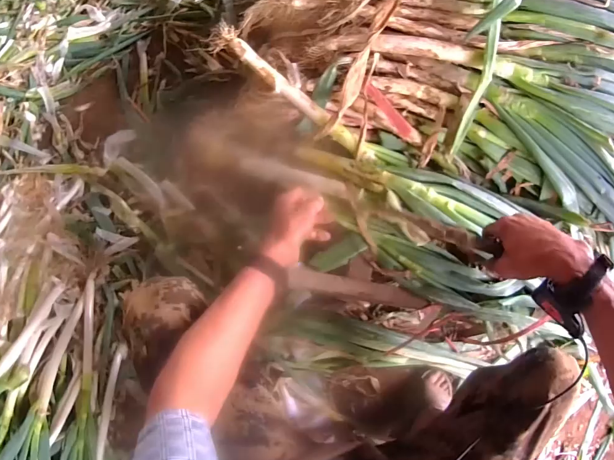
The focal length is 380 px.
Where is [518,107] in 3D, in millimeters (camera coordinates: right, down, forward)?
(339, -188, 513)

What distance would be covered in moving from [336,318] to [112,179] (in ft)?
2.238

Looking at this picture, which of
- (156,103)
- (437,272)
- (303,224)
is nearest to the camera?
(303,224)

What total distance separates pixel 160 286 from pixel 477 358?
0.756 meters

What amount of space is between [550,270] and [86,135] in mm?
1144

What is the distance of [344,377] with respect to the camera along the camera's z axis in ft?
2.691

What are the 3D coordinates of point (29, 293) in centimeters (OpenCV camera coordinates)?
(-66.5, 17.2, 72.8)

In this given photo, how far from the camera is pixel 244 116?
648 mm

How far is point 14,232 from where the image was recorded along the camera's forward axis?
724 millimetres

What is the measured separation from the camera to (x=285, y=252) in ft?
1.546

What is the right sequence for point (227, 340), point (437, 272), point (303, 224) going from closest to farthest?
point (227, 340), point (303, 224), point (437, 272)

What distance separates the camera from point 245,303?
0.425 metres

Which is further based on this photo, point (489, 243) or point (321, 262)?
point (321, 262)

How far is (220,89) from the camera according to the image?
105.4 cm

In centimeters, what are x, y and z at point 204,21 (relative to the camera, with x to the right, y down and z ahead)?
(-34.7, -69.4, 109.9)

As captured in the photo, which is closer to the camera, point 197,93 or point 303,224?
point 303,224

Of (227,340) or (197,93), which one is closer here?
(227,340)

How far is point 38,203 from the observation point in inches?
31.30

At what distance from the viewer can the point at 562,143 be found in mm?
495

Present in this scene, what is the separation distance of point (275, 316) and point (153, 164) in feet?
1.671

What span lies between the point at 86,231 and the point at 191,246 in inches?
12.07

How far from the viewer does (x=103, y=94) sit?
99.9 cm

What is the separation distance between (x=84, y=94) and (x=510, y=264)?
1.223 m
